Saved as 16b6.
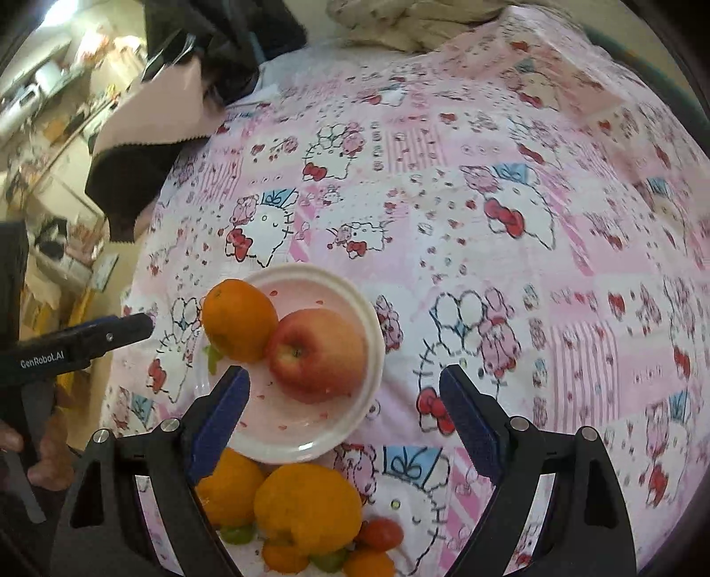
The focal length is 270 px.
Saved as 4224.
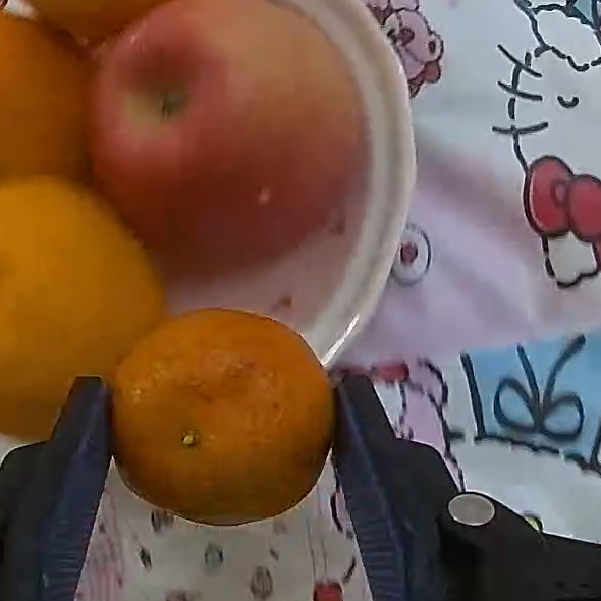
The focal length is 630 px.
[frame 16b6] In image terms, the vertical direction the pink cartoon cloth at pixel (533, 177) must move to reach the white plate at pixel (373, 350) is down.
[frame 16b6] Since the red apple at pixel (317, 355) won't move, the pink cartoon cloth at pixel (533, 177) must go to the left in the image to meet it.
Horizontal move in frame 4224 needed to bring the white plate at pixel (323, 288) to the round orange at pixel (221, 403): left.
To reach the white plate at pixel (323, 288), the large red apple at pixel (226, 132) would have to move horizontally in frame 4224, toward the right.
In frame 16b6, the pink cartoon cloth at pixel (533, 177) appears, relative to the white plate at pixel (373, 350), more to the right.
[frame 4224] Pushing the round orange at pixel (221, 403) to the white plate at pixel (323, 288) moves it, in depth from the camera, farther
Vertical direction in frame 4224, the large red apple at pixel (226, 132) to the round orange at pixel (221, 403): down.
